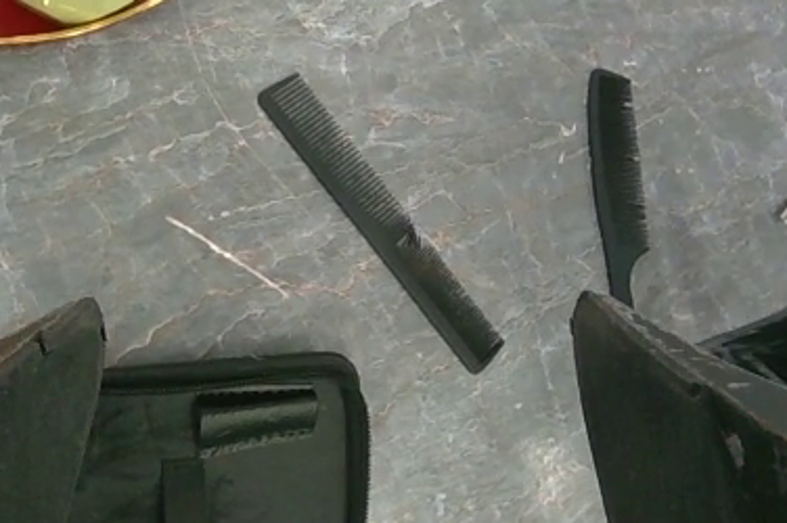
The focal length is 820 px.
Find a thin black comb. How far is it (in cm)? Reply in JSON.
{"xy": [296, 109], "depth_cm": 42.7}
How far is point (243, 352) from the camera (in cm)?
38.8
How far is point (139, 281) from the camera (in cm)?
37.8
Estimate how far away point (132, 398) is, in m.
0.345
